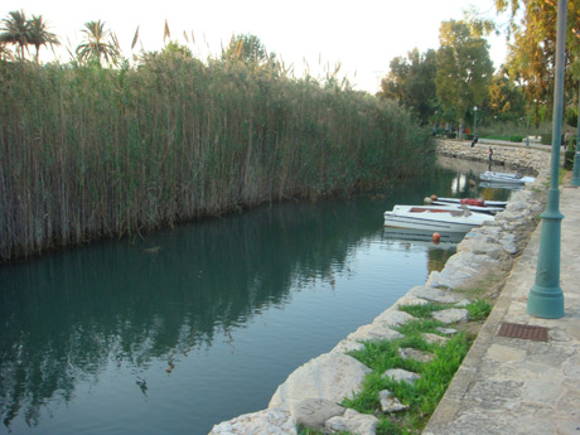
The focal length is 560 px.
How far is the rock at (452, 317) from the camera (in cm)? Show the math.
Endpoints: (433, 318), (467, 312)
True span ≈ 35.0 cm
Span in the image = √((467 - 433)² + (318 - 312)²) = 35 px
Depth = focal length × true span / span in the image = 560 × 35.0 / 35 = 560.0 cm
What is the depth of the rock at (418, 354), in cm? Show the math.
Endpoints: (398, 351), (433, 358)
True span ≈ 29.9 cm
Span in the image = √((433 - 398)² + (358 - 351)²) = 36 px
Depth = focal length × true span / span in the image = 560 × 29.9 / 36 = 465.1 cm
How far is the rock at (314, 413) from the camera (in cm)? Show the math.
Endpoints: (291, 407), (341, 415)
True span ≈ 33.1 cm
Span in the image = √((341 - 291)² + (415 - 407)²) = 51 px
Depth = focal length × true span / span in the image = 560 × 33.1 / 51 = 363.5 cm
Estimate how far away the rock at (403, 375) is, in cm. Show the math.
Endpoints: (385, 371), (416, 380)
True span ≈ 23.9 cm
Span in the image = √((416 - 385)² + (380 - 371)²) = 32 px
Depth = focal length × true span / span in the image = 560 × 23.9 / 32 = 418.2 cm
